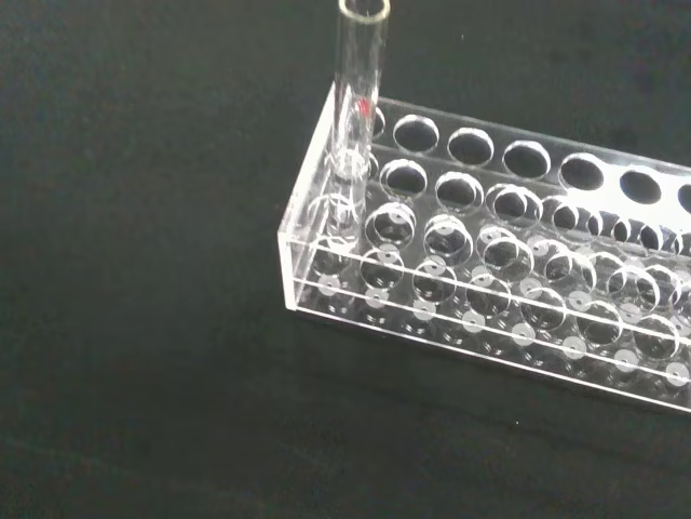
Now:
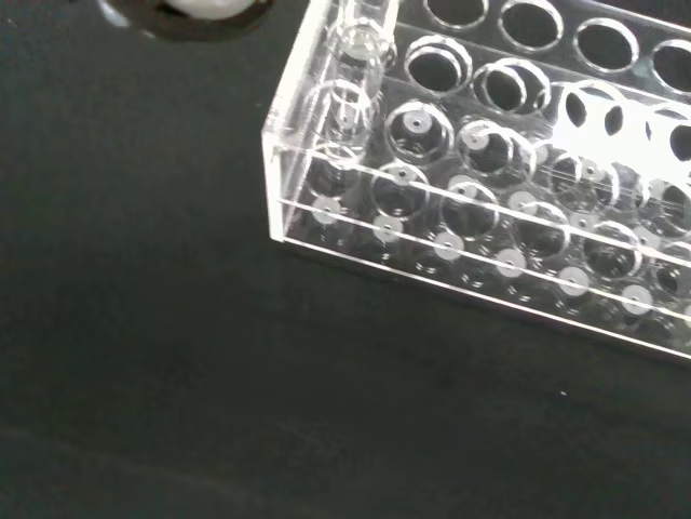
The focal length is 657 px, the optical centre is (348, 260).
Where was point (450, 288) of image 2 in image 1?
[427, 342]
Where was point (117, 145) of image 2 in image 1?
[169, 240]
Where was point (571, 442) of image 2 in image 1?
[524, 462]
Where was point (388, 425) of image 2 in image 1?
[379, 450]
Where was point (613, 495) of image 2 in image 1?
[558, 503]
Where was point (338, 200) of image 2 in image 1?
[336, 277]
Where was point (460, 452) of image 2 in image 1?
[436, 470]
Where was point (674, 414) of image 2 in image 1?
[606, 438]
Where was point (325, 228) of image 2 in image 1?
[329, 299]
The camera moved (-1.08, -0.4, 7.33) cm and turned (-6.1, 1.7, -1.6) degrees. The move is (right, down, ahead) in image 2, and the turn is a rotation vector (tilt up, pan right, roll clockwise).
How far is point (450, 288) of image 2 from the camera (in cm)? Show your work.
In image 1: (427, 342)
Lens distortion: small
With the camera's turn undone = (427, 342) rotated by (6.1, -1.7, 1.6) degrees = (405, 273)
Disparity in x = 405 − 450 = -45 px
Pixels from centre = 405 − 348 = 57 px
Depth = (focal length × move right − pixels from centre × move ahead) ÷ disparity = (657 × (-1.08) − 57 × 7.33) ÷ (-45) = (-709.56 − 417.81) ÷ (-45) = -1127.37 ÷ (-45) = 25.1 cm
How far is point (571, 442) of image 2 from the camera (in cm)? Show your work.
In image 1: (524, 462)
Lens distortion: small
With the camera's turn undone = (524, 462) rotated by (6.1, -1.7, 1.6) degrees = (494, 391)
Disparity in x = 494 − 571 = -77 px
Pixels from centre = 494 − 348 = 146 px
Depth = (focal length × move right − pixels from centre × move ahead) ÷ disparity = (657 × (-1.08) − 146 × 7.33) ÷ (-77) = (-709.56 − 1070.18) ÷ (-77) = -1779.74 ÷ (-77) = 23.1 cm
